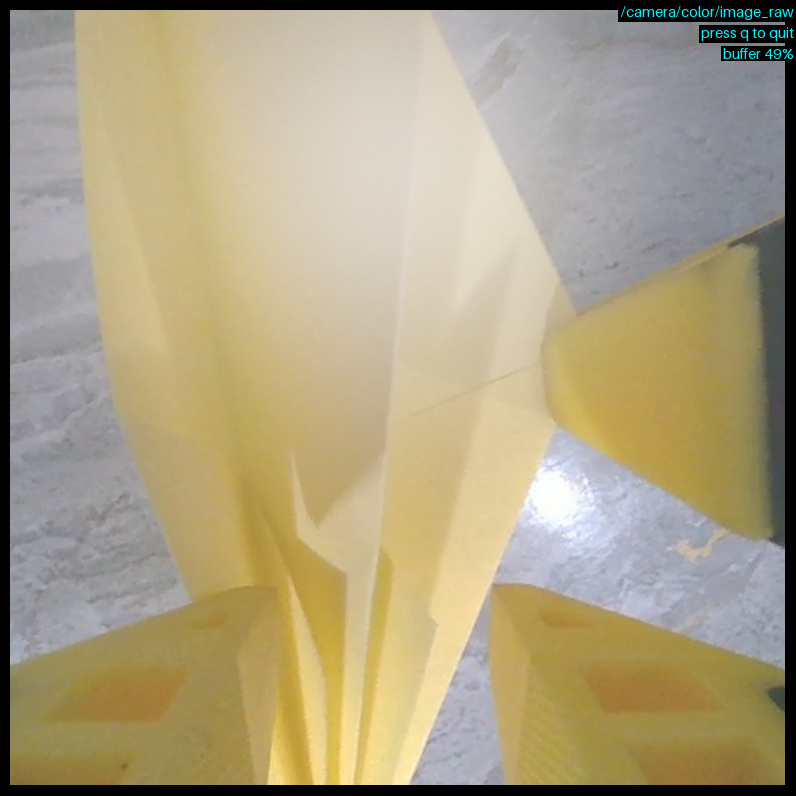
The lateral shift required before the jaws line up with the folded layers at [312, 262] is 12 mm to the left.
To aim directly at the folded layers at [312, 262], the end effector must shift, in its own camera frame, up.
